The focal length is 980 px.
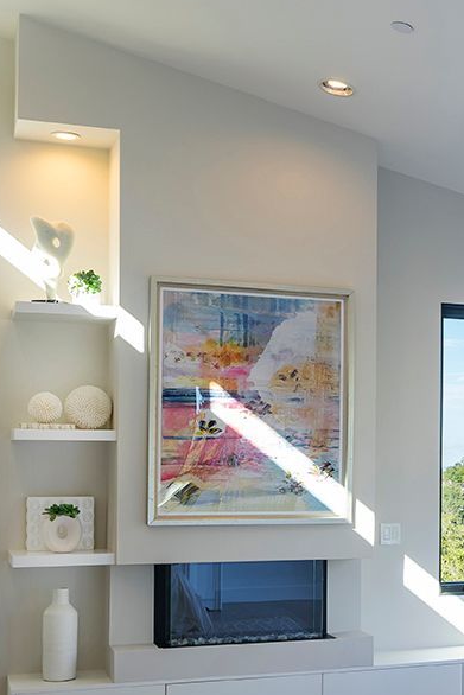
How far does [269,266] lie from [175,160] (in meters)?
0.63

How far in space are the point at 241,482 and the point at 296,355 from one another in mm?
626

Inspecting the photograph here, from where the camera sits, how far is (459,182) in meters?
5.03

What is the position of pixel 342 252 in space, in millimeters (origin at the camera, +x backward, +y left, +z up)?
(-4588, -514, 444)

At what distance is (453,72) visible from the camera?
3.77 m

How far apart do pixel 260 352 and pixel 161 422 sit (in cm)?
55

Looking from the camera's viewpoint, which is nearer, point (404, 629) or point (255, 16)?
point (255, 16)

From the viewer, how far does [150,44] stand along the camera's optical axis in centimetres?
422

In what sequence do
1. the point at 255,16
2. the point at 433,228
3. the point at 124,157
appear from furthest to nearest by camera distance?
the point at 433,228 → the point at 124,157 → the point at 255,16

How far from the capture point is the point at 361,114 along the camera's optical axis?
4421 millimetres

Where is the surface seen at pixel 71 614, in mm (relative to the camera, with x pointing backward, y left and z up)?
(-4207, 691, -1153)

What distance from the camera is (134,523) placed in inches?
165

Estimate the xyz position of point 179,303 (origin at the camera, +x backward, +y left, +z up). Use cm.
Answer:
(-433, 23, 19)

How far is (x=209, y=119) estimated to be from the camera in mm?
4438

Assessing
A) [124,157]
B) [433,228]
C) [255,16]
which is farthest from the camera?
[433,228]

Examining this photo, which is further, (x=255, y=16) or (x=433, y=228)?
(x=433, y=228)

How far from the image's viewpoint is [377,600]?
16.0 feet

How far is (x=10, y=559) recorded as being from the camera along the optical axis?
14.0 ft

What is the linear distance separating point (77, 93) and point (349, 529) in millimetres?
2281

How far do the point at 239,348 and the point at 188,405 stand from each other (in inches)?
13.6

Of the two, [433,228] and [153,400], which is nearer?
[153,400]

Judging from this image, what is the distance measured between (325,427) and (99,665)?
1.49 m

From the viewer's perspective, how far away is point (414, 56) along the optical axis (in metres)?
3.71
